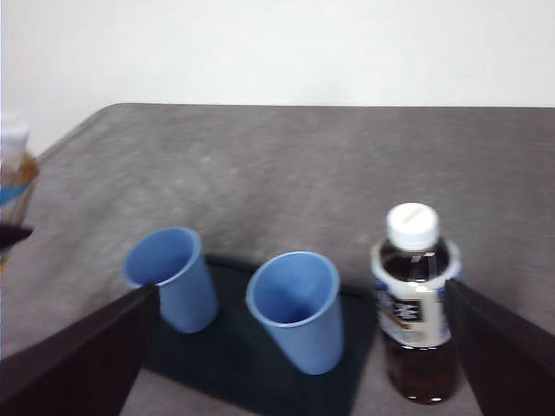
> Poking the blue cup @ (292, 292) so it drifts away from the bottle @ (413, 262): left or right side, as the camera sees it?
Right.
> Would a depth camera at this viewpoint give the blue cup a greater depth reading than the bottle @ (413, 262)?
Yes.
> Numbering them 1 and 2 from the right in this photo, which gets number 1, the blue cup or the bottle @ (413, 262)?
The bottle.
> If a lamp at the camera lit two equally pale objects, which would get less light, the bottle @ (413, 262) or the blue cup?
The blue cup.
